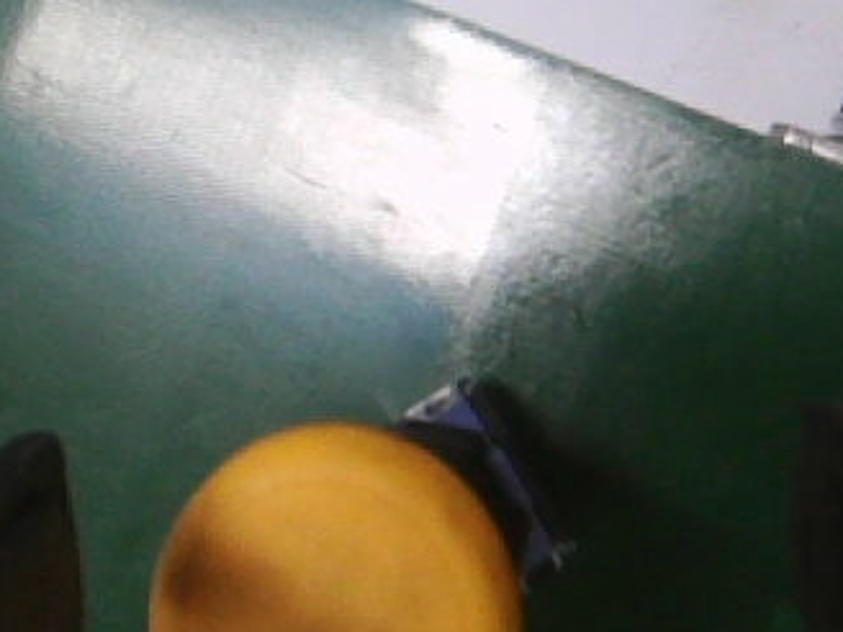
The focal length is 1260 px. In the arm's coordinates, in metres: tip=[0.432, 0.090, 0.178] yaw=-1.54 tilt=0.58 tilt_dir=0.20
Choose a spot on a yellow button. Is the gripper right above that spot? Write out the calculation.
Yellow button: pixel (335, 599)
Going straight down, the gripper lands at: (453, 520)
Offset right in the picture ≈ -0.010 m
Offset up in the picture ≈ -0.007 m
Picture right, in the arm's axes = (cos(yaw), sin(yaw)) = (cos(-1.54), sin(-1.54)) = (0.031, -1.000)
Picture up, in the arm's axes = (-sin(yaw), cos(yaw)) = (1.000, 0.031)
Move = offset right · picture right + offset up · picture up = -0.010 · (0.031, -1.000) + (-0.007) · (1.000, 0.031) = (-0.007, 0.010) m
Goal = tip + move = (0.432, 0.090) + (-0.007, 0.010) = (0.425, 0.100) m
Length of the move = √((-0.007)² + 0.010²) = 0.012 m
Lined up (within 0.02 m)? 0.012 < 0.02, so yes
